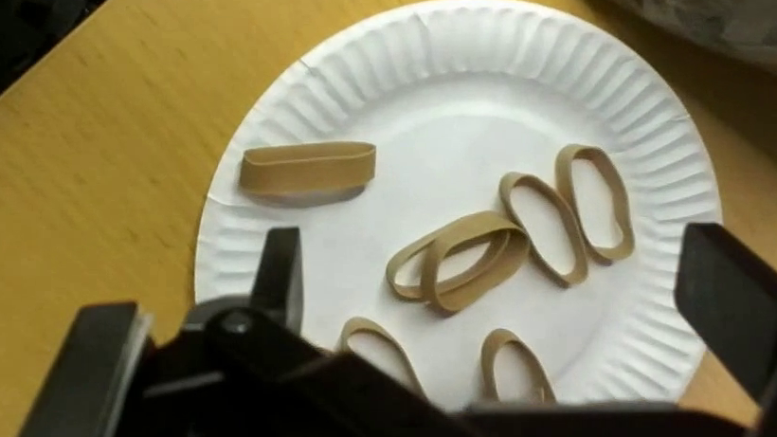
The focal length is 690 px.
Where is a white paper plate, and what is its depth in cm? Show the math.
Location: (472, 81)
Opposite edges: (415, 365), (565, 15)
Apparent size = √((565 - 415)² + (365 - 15)²) = 381 px
True size ≈ 16.0 cm
Depth = focal length × true size / apparent size = 690 × 16.0 / 381 = 29.0 cm
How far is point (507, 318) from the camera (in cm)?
30.6
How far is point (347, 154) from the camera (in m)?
0.279
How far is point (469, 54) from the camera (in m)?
0.284
